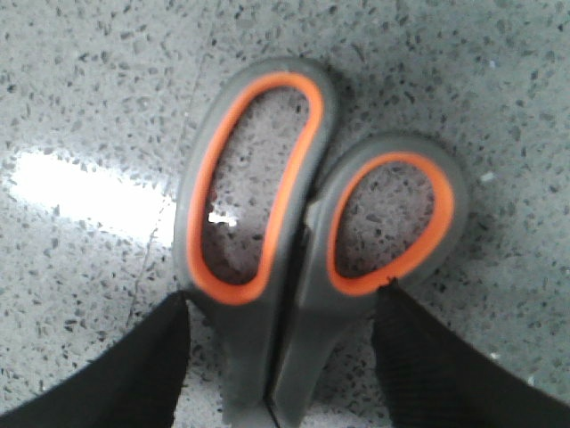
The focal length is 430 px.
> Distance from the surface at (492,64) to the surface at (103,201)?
11.7 centimetres
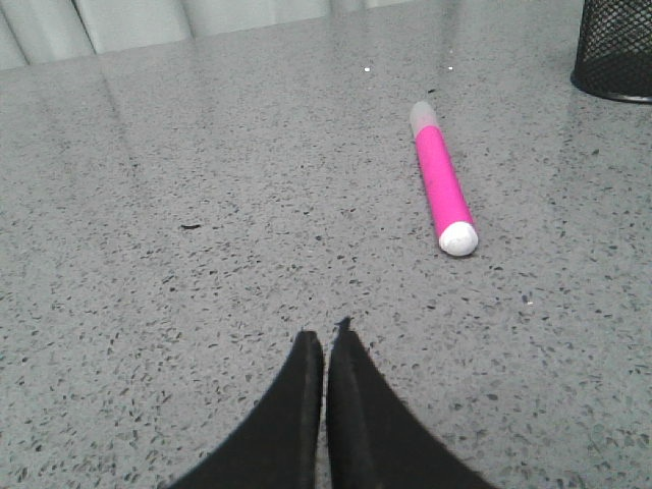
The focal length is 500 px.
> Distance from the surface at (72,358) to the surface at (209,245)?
7.4 centimetres
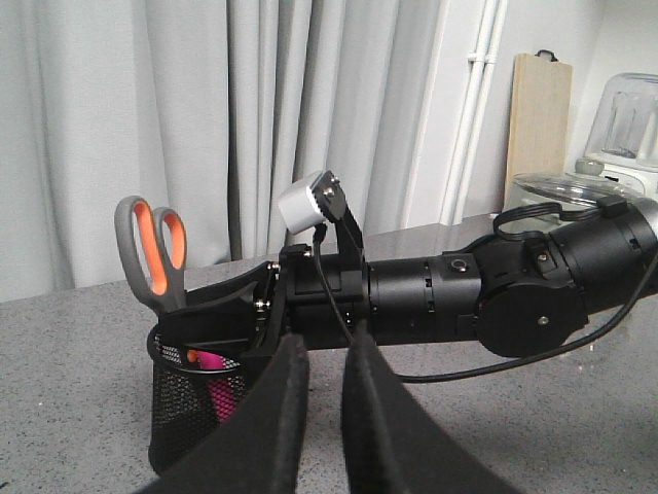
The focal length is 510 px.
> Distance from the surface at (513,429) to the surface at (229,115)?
53.3 centimetres
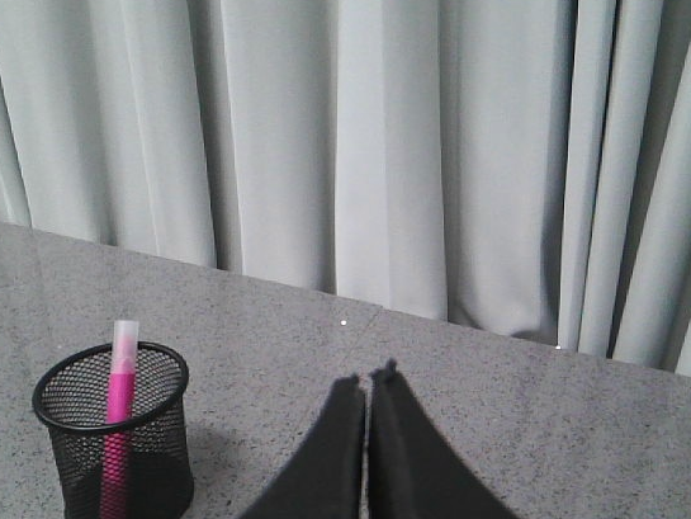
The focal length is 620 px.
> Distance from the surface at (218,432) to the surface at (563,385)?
31.0 centimetres
